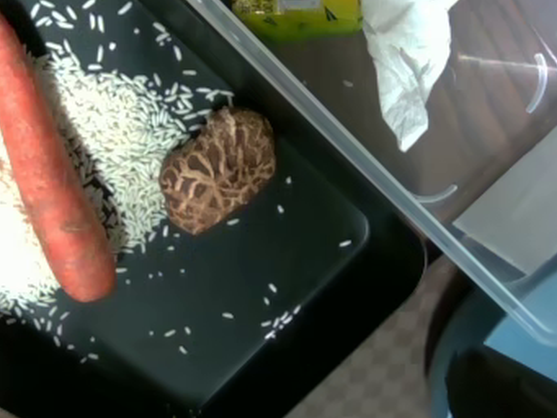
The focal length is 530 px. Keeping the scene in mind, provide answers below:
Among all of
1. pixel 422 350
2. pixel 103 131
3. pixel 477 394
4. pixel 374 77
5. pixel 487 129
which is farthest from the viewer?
pixel 422 350

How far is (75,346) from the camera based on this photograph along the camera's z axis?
10.72 inches

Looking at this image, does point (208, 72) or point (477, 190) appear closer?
point (208, 72)

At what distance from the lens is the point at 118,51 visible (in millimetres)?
224

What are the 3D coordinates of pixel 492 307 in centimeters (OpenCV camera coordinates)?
(11.2, 5.2, 30.3)

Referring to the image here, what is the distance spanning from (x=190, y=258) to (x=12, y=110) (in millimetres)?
117

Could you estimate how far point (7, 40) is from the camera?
7.54 inches

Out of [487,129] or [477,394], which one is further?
[487,129]

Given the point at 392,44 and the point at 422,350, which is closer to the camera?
the point at 392,44

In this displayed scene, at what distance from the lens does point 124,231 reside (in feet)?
0.841

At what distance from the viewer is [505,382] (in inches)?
3.41

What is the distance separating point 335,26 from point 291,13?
2.1 cm

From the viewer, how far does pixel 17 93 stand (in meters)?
0.197

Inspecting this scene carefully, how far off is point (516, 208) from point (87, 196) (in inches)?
8.41

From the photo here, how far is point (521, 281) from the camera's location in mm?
256

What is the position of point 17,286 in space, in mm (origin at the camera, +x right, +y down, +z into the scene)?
(-130, 39, 249)

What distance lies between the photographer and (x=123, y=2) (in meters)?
0.217

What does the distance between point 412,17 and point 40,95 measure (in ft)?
0.538

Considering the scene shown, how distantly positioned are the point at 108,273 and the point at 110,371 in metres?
0.078

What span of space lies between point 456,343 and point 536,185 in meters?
0.101

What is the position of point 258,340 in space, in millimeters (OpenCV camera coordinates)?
(-13, 75, 309)

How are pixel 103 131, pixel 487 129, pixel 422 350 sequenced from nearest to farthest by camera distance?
pixel 103 131, pixel 487 129, pixel 422 350

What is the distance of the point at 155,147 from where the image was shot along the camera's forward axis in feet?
0.805
